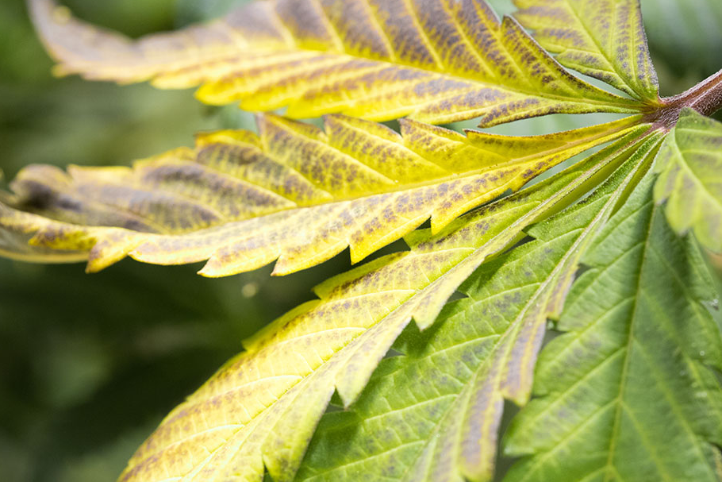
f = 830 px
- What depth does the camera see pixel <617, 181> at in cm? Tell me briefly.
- Relative to the camera, pixel <617, 181> sits at a depth of 11.3 centimeters.
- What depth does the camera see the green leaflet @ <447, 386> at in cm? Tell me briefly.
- Relative to the camera, the green leaflet @ <447, 386> sits at a depth of 10.8 centimeters.
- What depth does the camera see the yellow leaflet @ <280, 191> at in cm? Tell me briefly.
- Relative to the camera, the yellow leaflet @ <280, 191> sits at a depth of 12.7 centimeters.
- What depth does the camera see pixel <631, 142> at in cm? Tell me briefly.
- Relative to the camera, pixel <631, 142> sits at a depth of 11.6 centimeters.
